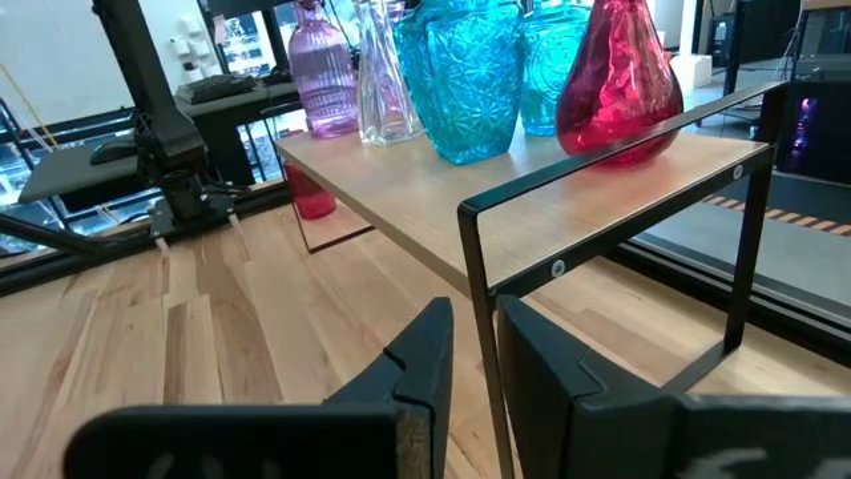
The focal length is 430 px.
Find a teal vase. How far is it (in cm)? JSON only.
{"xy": [459, 47], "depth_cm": 25.2}
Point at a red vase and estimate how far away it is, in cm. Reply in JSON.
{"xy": [621, 95], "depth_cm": 22.6}
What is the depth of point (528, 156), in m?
0.289
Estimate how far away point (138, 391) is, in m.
0.368
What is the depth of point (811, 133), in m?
2.280
